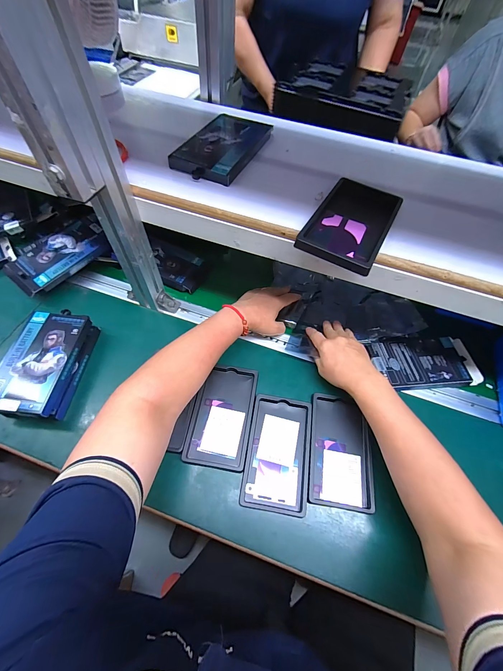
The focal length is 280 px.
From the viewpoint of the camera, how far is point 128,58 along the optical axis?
1250mm

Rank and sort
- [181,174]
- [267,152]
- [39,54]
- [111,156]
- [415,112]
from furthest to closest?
1. [415,112]
2. [267,152]
3. [181,174]
4. [111,156]
5. [39,54]

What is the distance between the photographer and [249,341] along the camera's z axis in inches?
20.95

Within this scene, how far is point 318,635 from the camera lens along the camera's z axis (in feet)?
1.436

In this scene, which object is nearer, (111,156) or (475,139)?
(111,156)

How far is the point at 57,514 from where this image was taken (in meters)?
0.209

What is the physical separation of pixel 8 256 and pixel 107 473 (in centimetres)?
57.7

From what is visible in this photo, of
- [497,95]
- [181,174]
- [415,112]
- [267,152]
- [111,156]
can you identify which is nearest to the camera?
[111,156]

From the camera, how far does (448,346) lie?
525 millimetres

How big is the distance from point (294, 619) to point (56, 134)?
72.2cm

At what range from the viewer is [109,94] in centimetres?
52.7

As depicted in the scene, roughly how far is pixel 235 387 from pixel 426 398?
34.6cm

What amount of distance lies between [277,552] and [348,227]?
43.9 cm

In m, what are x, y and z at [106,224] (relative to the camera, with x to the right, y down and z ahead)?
(-0.206, -0.158, 0.394)

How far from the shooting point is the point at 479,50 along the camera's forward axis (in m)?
0.717

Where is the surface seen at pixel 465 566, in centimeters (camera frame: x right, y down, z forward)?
(21.1, 22.8, 27.3)

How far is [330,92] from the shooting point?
0.608 metres

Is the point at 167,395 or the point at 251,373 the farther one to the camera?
the point at 251,373

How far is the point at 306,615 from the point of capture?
451 millimetres

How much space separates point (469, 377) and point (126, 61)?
5.798 feet

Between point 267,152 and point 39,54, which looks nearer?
point 39,54

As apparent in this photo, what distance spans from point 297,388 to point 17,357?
450mm

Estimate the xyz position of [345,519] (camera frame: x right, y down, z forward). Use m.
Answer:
(0.131, 0.255, 0.385)
